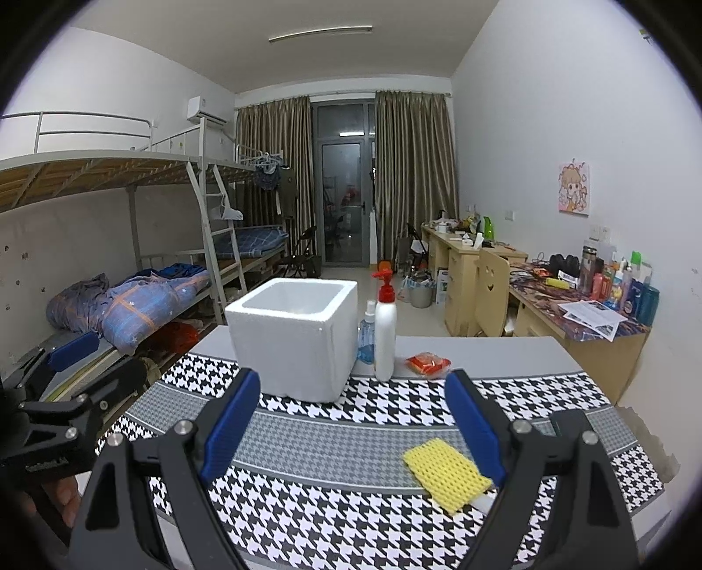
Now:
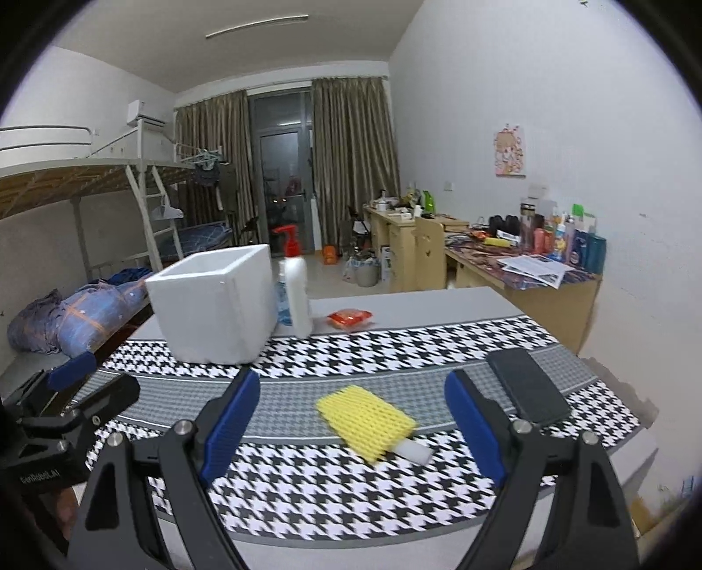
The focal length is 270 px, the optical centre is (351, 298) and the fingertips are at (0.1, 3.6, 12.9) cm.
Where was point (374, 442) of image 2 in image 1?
[456, 495]
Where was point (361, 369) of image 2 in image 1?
[442, 421]
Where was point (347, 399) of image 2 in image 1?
[431, 452]
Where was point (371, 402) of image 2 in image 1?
[455, 458]
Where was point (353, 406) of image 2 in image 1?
[437, 460]
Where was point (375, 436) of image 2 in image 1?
[456, 489]
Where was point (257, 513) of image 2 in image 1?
[345, 556]
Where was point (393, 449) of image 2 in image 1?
[470, 502]
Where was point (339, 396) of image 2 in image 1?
[424, 449]
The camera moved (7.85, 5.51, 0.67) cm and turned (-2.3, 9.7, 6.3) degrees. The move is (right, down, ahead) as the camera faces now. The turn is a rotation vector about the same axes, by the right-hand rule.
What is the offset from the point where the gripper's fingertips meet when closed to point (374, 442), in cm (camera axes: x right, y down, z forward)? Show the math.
In image 1: (456, 495)
Lens distortion: too large to triangulate
Estimated depth: about 24.3 cm
Right of the camera: about 2.4 cm
Down from the camera: about 14.4 cm
Offset = (right, down, depth) - fingertips = (2.4, 14.4, 24.3) - (0.1, 3.6, 12.9) = (2.3, 10.8, 11.4) cm
Would the fingertips close on that exact spot? no
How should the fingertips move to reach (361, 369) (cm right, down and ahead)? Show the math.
In image 1: (442, 421)
Lens distortion: too large to triangulate
Estimated depth: about 38.4 cm
Right of the camera: about 1.5 cm
Down from the camera: about 10.4 cm
Offset = (right, down, depth) - fingertips = (1.5, 10.4, 38.4) - (0.1, 3.6, 12.9) = (1.4, 6.8, 25.5) cm
Would the fingertips close on that exact spot? no
